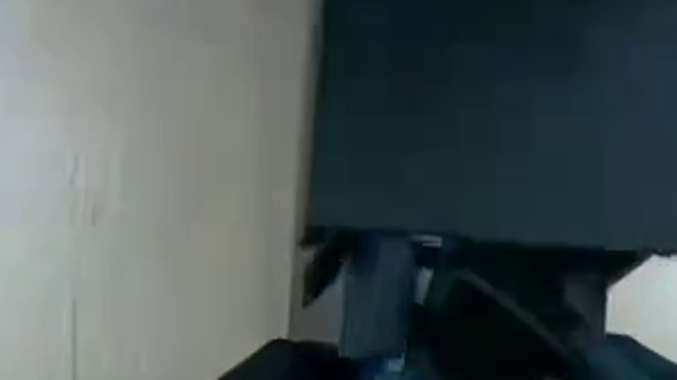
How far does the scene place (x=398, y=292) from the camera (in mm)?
89

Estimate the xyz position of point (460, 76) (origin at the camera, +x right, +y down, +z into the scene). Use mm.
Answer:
(15, -14, 91)

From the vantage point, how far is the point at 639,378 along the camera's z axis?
82mm

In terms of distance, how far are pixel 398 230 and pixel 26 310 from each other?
6.1cm

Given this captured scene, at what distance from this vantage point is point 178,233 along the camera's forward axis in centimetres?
11.8

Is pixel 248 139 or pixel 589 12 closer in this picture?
pixel 589 12

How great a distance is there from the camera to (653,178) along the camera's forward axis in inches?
3.51

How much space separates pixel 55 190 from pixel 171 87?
0.085 feet

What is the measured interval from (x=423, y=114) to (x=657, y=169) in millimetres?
30

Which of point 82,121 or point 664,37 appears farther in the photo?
point 82,121

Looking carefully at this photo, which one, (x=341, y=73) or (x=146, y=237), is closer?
(x=341, y=73)

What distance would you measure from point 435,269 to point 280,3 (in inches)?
2.74

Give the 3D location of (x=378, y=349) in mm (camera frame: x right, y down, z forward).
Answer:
(5, 19, 87)

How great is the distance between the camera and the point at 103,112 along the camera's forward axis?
122mm

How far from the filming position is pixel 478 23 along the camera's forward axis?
0.09 metres

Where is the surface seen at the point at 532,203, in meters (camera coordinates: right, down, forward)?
(0.023, 0.002, 0.086)

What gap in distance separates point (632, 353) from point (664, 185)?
21mm

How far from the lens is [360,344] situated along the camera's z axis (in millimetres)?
88

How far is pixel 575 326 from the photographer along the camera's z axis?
0.294 feet

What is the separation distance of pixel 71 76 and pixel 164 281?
1.47 inches

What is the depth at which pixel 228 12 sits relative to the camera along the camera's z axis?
135 mm
